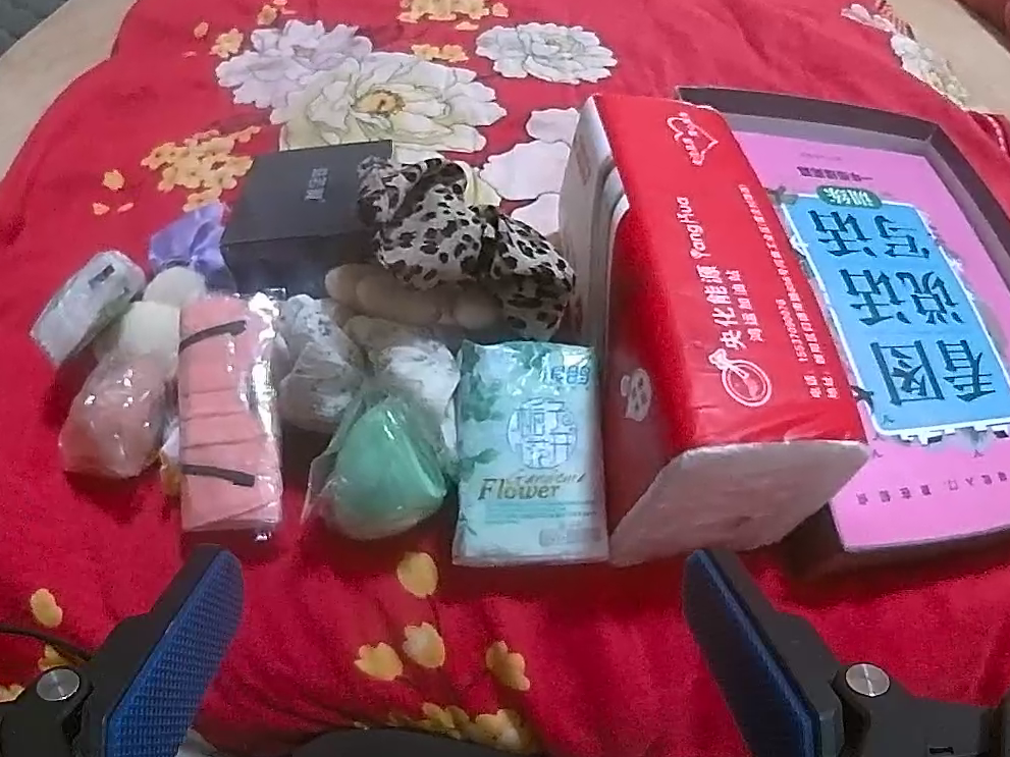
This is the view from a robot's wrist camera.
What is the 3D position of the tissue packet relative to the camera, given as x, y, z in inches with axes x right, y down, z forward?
(0.8, 1.2, 8.2)
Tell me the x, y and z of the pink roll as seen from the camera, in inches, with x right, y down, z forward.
(-3.5, 0.8, 8.9)
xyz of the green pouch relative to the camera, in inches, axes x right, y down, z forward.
(-1.0, 1.2, 8.1)
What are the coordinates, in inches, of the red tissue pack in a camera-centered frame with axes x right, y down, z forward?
(2.9, -0.5, 7.1)
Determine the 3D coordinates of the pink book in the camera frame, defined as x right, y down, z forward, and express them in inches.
(10.2, -0.9, 10.9)
